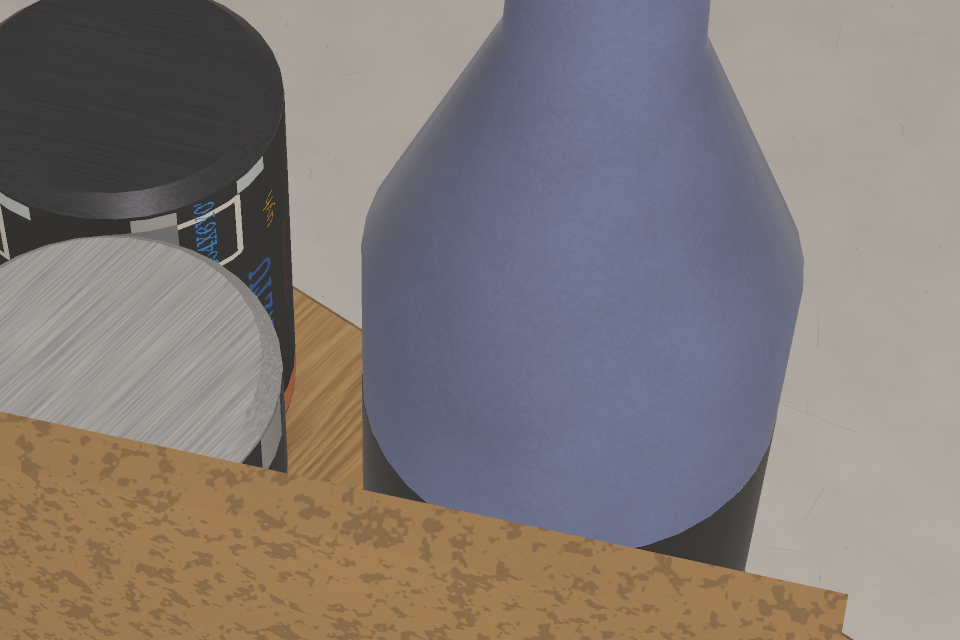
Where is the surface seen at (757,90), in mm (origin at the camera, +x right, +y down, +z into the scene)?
(177, -146, 1563)

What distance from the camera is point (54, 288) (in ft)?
1.672

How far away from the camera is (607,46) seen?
1.182 feet

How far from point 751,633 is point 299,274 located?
3.712ft

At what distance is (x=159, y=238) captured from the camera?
1.755 ft

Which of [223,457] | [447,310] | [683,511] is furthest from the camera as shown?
[223,457]

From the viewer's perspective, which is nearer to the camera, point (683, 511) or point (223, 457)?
point (683, 511)

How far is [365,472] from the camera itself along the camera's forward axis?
0.458 metres

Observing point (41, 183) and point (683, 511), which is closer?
point (683, 511)

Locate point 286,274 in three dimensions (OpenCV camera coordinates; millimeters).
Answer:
(-47, -11, 589)

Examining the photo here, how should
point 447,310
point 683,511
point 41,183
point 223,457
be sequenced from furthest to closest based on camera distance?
point 41,183, point 223,457, point 683,511, point 447,310

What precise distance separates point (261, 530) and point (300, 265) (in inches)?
44.07

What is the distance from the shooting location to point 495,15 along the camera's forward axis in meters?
1.598

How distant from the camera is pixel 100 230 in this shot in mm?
530

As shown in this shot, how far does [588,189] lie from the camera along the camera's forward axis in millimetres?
376

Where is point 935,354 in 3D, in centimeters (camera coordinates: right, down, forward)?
(26.6, 2.0, 143.1)

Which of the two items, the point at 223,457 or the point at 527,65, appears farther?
the point at 223,457

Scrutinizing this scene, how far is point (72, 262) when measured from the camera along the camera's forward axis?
51.4cm

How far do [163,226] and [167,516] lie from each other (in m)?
0.194

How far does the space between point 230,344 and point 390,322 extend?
10.2 cm

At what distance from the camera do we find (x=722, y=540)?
0.442 meters

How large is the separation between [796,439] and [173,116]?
889 mm

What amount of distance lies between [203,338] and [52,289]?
0.034 m
